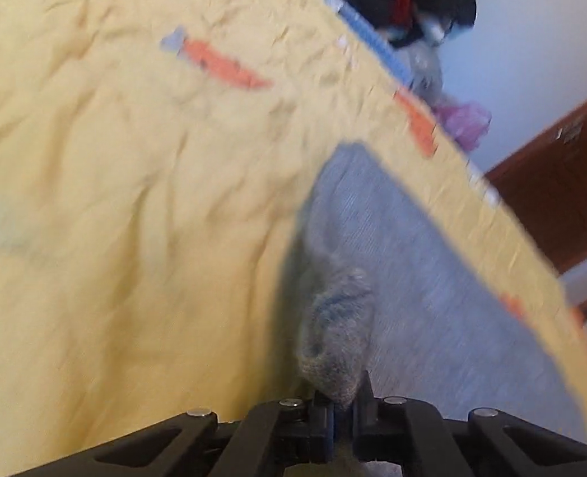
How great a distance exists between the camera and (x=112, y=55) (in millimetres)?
207

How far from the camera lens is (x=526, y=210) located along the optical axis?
227.0cm

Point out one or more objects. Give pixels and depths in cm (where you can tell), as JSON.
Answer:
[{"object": "grey garment", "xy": [420, 267]}, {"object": "yellow bedcover", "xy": [95, 160], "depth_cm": 16.2}]

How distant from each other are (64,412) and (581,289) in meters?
2.816

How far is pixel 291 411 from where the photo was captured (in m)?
0.100

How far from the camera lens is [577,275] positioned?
228.4cm

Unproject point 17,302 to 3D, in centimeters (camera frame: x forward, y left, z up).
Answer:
(11.1, 8.8, -1.8)

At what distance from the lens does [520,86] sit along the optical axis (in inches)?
78.40

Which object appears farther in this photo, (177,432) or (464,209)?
(464,209)

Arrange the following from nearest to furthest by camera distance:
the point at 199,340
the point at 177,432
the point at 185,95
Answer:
the point at 177,432
the point at 199,340
the point at 185,95

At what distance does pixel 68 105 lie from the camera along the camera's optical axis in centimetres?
16.6

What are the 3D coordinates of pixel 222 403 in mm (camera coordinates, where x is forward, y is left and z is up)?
(144, 27, -60)

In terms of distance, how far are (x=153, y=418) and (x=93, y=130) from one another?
0.125 m

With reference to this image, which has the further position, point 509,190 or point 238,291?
point 509,190

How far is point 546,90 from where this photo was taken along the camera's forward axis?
76.55 inches

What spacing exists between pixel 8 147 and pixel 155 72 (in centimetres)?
11.2

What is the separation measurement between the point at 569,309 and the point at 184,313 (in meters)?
0.849

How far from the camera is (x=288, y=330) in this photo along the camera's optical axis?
18.7 cm
